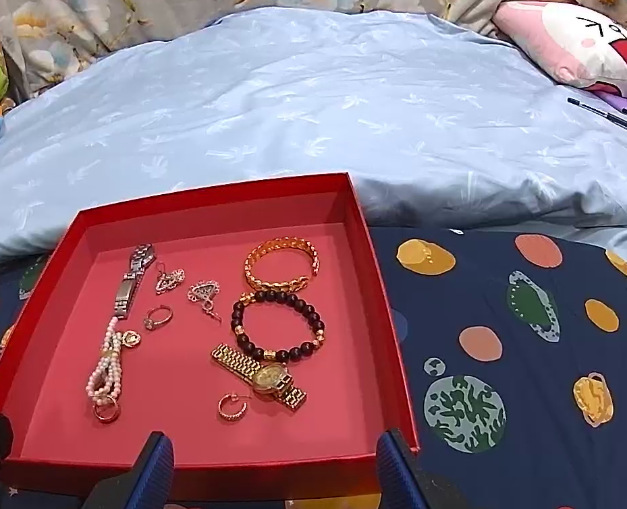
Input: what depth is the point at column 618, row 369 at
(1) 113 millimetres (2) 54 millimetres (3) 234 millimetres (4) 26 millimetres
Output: 3
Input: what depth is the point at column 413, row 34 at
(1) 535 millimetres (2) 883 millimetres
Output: 2
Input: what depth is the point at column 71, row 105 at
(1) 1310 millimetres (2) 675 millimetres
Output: 2
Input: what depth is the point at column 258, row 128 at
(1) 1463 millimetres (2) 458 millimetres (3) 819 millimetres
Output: 2
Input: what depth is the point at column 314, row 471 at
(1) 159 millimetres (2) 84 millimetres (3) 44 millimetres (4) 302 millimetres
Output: 1
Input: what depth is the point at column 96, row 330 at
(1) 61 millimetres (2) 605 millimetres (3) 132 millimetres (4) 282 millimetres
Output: 4
